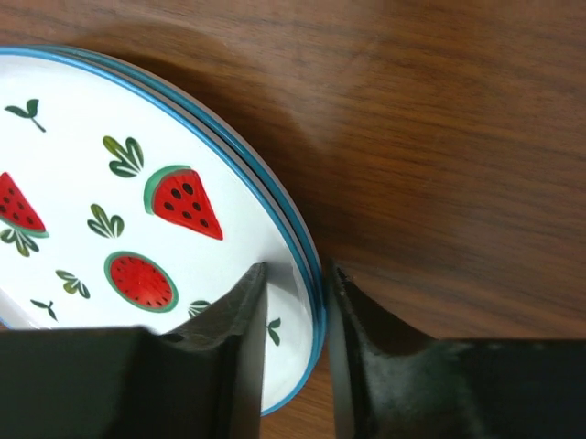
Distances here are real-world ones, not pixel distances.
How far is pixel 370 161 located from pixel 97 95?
99 millimetres

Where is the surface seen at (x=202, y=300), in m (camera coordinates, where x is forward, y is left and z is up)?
(0.170, 0.046, -0.036)

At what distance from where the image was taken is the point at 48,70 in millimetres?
122

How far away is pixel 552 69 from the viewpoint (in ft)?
0.33

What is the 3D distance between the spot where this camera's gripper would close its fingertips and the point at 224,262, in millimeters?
31

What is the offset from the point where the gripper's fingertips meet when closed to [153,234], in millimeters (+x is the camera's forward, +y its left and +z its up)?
(8, 63, 14)

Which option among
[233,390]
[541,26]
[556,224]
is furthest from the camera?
[556,224]

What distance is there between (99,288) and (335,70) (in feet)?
0.53

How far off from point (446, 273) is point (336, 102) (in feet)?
0.27

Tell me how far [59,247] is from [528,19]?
0.21m

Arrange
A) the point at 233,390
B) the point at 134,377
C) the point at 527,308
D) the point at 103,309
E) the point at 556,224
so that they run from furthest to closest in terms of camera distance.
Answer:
the point at 103,309
the point at 527,308
the point at 556,224
the point at 233,390
the point at 134,377

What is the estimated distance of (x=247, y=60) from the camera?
0.12 meters

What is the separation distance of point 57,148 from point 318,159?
0.349 feet

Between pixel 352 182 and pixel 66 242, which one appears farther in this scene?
pixel 66 242

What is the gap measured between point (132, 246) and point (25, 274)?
3.32 inches

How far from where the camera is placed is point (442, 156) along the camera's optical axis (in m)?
0.12

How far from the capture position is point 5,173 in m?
0.16

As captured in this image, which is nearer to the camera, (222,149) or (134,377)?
(134,377)

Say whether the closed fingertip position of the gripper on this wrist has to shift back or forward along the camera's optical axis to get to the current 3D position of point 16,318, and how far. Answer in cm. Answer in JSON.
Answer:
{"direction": "forward", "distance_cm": 6.2}

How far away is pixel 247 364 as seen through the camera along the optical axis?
3.17 inches

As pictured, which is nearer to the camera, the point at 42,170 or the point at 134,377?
the point at 134,377

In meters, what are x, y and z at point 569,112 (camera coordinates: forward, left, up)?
(0.106, -0.080, 0.033)

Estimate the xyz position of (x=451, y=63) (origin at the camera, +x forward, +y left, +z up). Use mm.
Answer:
(108, -46, 49)

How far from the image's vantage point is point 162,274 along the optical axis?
169 mm

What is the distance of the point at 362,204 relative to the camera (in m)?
0.14

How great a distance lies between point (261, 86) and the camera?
128 mm

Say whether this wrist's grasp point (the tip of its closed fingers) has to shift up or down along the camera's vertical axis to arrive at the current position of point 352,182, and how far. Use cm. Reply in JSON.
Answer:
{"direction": "up", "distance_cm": 3.4}
